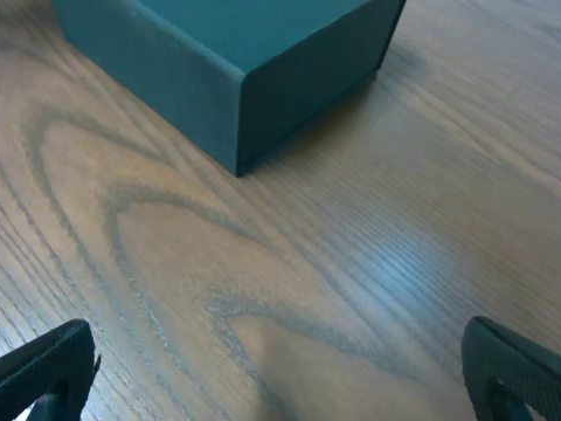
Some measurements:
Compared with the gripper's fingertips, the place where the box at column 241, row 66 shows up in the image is higher.
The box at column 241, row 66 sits 0.144 metres from the gripper's fingertips.
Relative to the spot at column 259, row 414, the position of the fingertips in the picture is higher.
